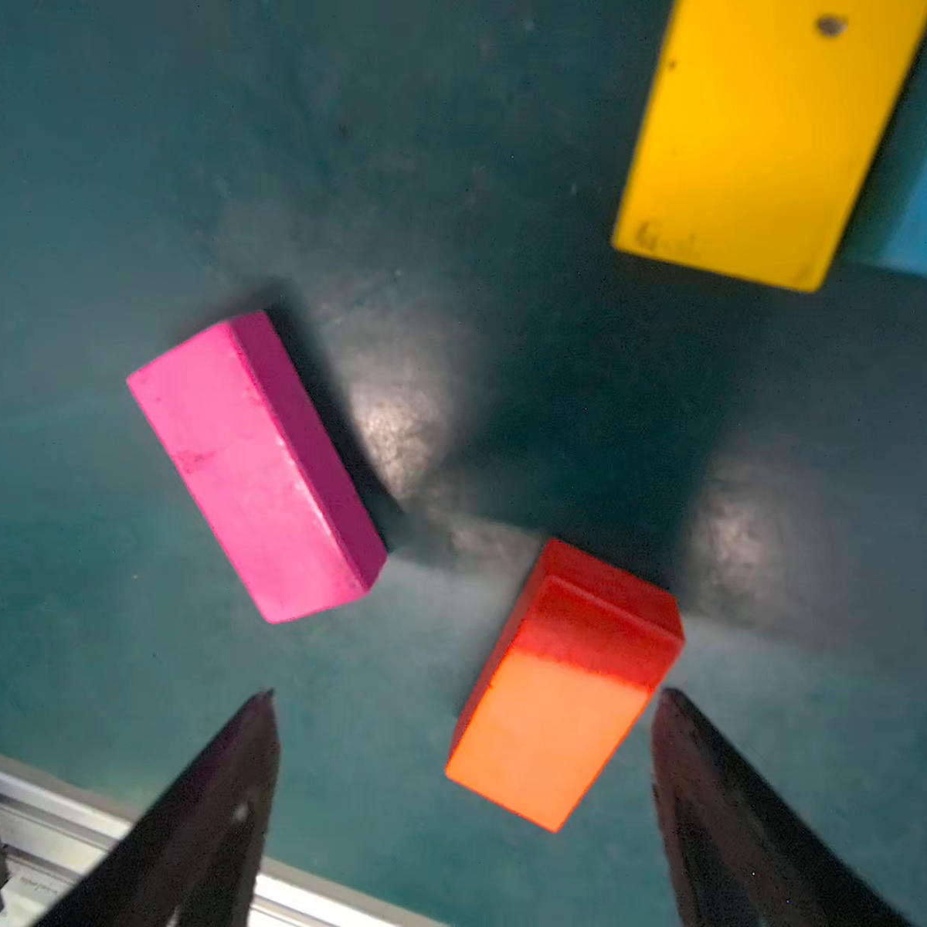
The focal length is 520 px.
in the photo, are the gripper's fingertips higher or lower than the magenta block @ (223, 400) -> In the photo, the gripper's fingertips appear lower than the magenta block @ (223, 400).
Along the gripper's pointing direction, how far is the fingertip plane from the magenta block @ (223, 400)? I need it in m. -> Still 0.034 m.
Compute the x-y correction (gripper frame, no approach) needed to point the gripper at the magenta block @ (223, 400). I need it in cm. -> It's 4.6 cm left and 4.9 cm up in the gripper's frame.
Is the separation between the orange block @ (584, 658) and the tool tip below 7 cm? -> Yes.
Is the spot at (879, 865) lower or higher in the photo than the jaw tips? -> In the photo, the spot at (879, 865) appears lower than the jaw tips.
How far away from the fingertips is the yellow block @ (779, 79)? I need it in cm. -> Roughly 11.0 cm.
